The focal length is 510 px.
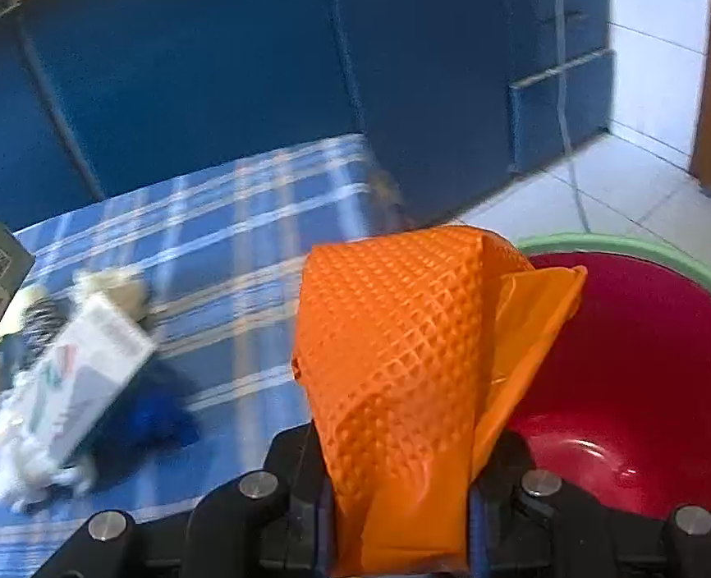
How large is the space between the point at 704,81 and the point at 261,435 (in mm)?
1174

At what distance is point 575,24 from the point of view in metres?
1.00

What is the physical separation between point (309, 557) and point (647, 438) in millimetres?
431

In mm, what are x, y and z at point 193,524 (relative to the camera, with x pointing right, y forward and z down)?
(-26, 70, 37)

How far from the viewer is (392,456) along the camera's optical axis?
3.29 inches

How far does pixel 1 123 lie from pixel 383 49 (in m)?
0.65

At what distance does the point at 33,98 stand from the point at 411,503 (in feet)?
2.47

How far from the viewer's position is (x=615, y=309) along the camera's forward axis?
34.3 cm

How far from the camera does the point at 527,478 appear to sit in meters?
0.08

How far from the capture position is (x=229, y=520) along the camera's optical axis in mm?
71

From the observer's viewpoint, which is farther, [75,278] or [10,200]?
[10,200]

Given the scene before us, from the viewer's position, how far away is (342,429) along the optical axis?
85mm

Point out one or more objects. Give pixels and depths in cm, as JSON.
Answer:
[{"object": "white box", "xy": [89, 373], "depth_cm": 24.2}, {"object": "blue crumpled scrap", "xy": [150, 419], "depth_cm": 24.6}, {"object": "orange glove", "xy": [396, 365], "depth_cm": 8.6}]

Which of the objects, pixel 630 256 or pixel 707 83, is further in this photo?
pixel 707 83

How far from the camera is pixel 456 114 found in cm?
99.5

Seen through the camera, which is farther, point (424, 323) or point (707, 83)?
point (707, 83)

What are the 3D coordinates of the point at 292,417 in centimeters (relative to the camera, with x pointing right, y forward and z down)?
(-3.4, 26.1, 6.8)

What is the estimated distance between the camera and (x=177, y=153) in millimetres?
749
